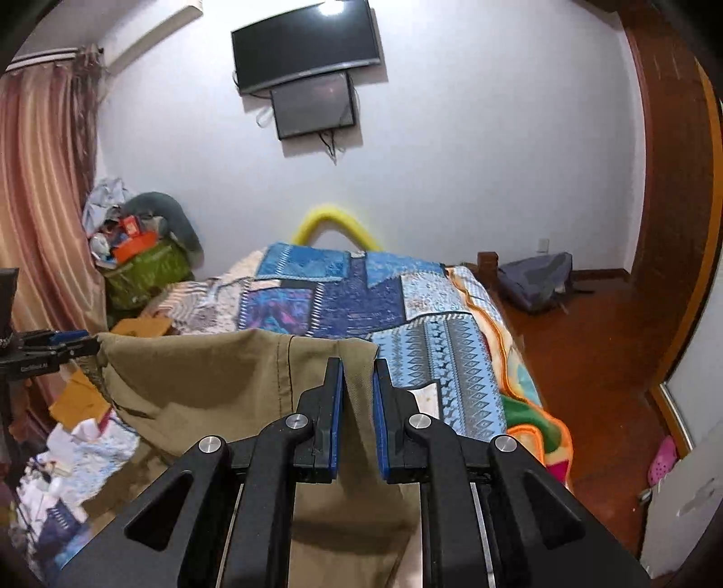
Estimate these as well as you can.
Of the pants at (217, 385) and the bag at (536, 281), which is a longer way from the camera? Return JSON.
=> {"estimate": "bag"}
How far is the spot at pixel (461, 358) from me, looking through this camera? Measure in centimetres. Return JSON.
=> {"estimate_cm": 39.3}
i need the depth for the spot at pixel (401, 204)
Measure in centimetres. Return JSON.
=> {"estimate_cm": 136.3}
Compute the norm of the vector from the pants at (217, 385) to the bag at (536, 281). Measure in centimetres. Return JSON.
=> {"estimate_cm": 143.6}
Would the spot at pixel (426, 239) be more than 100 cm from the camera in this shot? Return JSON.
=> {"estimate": true}
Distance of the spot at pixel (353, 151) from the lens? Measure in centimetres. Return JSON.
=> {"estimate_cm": 124.2}
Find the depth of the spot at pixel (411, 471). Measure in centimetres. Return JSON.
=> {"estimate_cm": 6.3}
